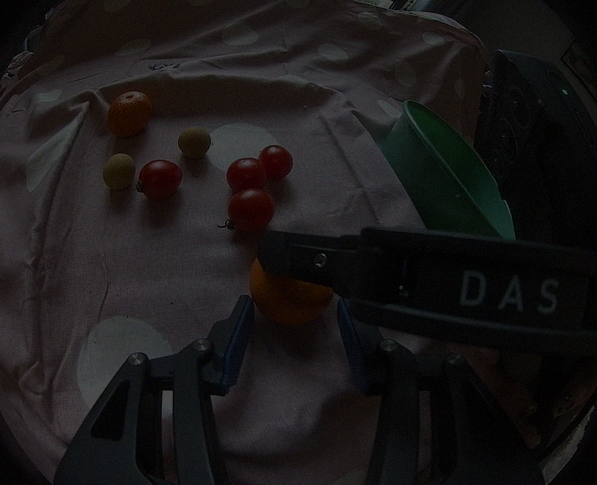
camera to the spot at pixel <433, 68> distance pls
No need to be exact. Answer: 39 cm or so.
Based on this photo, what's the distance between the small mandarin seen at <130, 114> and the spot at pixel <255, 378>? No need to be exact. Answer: Roughly 21 cm in a straight line.
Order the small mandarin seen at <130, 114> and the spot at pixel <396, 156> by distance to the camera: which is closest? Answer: Going with the small mandarin seen at <130, 114>.
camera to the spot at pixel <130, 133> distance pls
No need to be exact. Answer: About 14 cm from the camera.
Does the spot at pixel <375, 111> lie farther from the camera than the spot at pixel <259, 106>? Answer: Yes
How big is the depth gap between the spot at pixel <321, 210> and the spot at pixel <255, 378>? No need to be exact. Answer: The gap is 7 cm.
